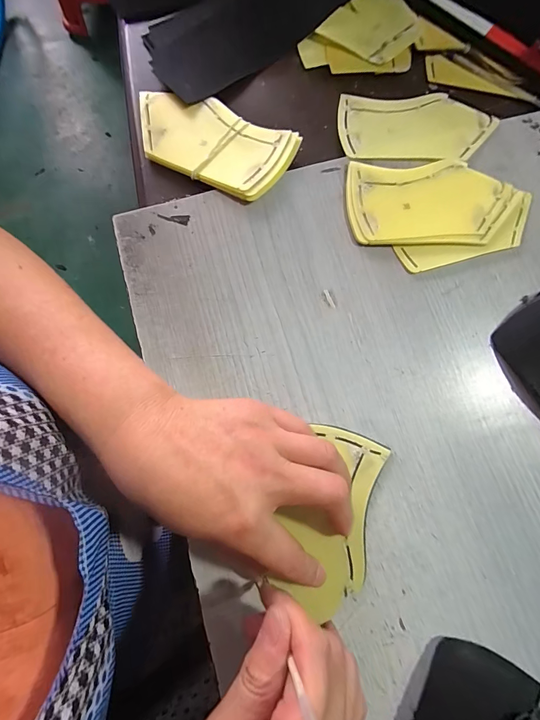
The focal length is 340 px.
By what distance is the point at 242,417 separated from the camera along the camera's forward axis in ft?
0.694

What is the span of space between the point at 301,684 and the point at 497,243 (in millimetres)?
329

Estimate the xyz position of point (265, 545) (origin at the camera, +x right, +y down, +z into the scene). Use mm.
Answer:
(-3, 98, 181)

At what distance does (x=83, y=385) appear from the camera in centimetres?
19.9

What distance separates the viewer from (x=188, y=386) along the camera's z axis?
0.847ft

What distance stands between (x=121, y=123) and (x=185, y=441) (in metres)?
1.385

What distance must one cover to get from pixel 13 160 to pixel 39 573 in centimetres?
152.2

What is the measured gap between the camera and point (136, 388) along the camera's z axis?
204 millimetres

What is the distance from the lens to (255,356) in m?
0.265

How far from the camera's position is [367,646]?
225mm

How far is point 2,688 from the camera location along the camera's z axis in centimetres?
13.8

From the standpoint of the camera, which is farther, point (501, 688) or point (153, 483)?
point (501, 688)

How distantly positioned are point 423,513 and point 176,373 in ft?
0.677

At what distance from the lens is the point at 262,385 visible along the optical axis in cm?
26.0

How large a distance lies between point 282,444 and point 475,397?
0.163 meters

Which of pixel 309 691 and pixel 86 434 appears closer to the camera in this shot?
pixel 309 691

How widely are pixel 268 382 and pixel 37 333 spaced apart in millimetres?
154

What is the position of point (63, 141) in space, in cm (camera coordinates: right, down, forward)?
(-71.5, -75.8, 118.3)

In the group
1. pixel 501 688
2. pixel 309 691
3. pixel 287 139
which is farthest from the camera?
pixel 287 139

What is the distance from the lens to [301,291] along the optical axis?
0.278 m

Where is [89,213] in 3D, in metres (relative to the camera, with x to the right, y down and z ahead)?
(-0.606, -0.490, 1.144)

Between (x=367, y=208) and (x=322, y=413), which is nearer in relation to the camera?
(x=322, y=413)

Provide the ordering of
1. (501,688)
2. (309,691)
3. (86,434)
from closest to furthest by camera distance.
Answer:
(309,691) → (86,434) → (501,688)
